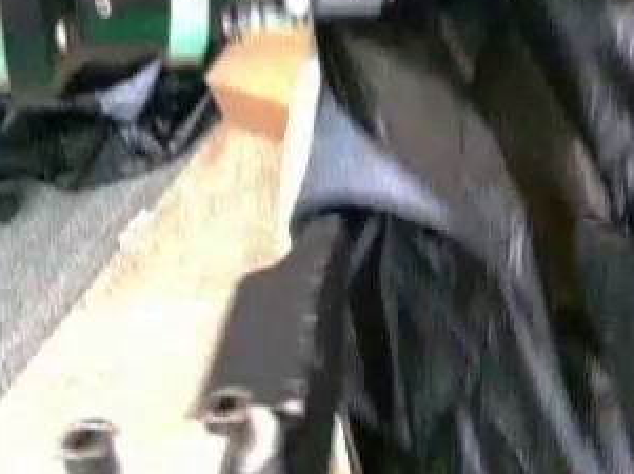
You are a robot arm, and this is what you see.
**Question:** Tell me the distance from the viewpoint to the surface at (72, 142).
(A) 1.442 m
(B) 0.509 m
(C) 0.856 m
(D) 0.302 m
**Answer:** C

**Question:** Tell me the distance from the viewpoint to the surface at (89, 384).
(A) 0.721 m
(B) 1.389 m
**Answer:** A

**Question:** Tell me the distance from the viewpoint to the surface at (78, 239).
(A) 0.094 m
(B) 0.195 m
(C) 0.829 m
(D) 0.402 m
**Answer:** C

